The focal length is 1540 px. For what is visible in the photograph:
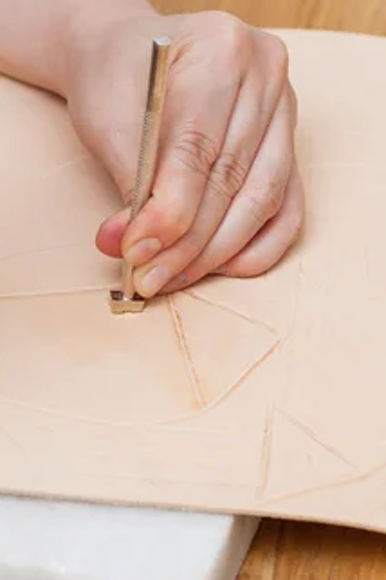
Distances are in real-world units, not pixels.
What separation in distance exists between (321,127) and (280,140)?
0.37 ft

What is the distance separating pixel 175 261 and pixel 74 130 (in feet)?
0.62

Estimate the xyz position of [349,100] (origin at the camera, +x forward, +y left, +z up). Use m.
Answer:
(1.17, -0.12, 0.14)

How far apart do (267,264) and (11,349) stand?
0.59 ft

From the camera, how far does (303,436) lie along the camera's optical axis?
894 mm

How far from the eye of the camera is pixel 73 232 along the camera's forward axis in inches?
41.3

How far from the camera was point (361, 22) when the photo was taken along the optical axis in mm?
1329

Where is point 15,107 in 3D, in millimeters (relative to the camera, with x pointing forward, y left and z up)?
(1154, 134, 137)

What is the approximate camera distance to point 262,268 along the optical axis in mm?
1012

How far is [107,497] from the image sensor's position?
0.86 metres

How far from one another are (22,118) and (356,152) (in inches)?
9.8

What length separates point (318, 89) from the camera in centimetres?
118

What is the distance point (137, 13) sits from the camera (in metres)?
1.14

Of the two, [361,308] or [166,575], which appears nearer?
[166,575]

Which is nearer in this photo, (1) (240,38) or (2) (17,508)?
(2) (17,508)

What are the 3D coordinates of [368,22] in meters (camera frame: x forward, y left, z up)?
(1.33, -0.15, 0.23)

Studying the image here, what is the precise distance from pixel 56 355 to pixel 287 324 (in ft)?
0.48

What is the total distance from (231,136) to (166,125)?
0.04m

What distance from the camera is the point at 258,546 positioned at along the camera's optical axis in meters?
0.90

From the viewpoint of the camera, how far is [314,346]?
95 cm
